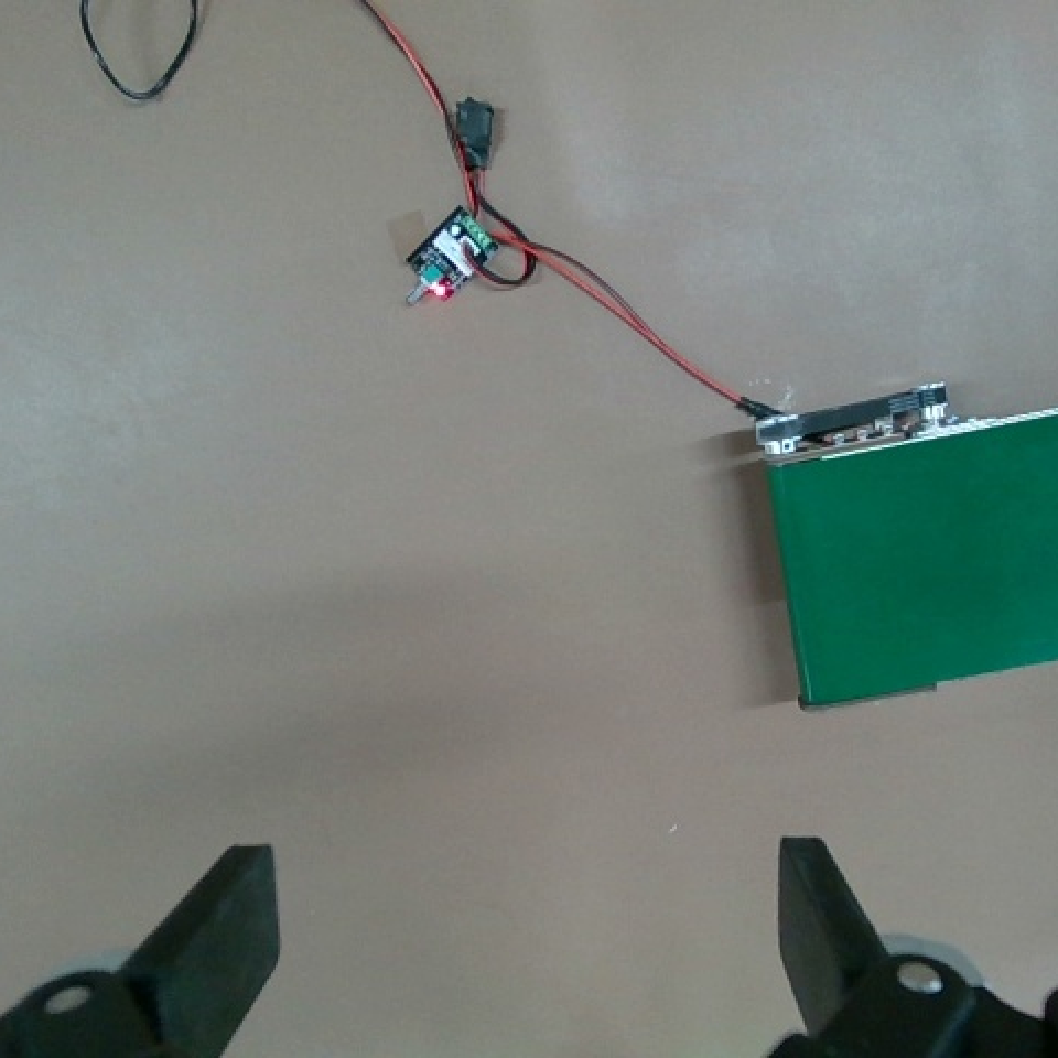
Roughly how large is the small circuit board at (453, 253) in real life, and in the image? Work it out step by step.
True size ≈ 6.5 cm
Edge pixels: (408, 299), (481, 226)
Size in the image = √((481 − 408)² + (299 − 226)²) = 103 px
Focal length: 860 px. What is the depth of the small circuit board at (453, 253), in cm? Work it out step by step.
Distance from the camera = focal length × true size / size in the image = 860 × 6.5 / 103 = 54.3 cm
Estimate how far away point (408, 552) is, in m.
0.575
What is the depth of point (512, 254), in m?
0.539
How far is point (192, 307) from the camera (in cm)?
54.6
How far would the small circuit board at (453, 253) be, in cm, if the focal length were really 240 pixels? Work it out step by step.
Distance from the camera = focal length × true size / size in the image = 240 × 6.5 / 103 = 15.1 cm
